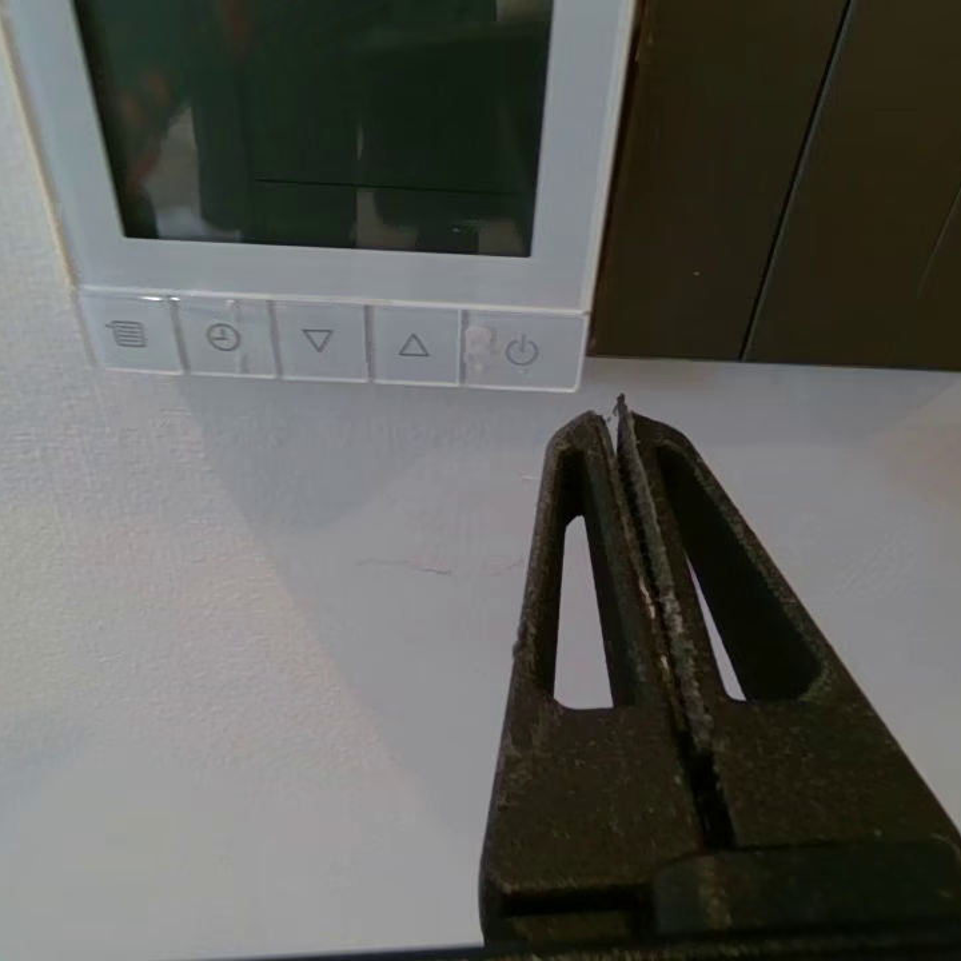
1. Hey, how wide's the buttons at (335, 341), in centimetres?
1.5 cm.
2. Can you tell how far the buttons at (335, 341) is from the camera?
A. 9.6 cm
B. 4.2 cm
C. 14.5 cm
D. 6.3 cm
C
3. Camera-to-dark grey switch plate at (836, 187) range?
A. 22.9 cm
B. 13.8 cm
B
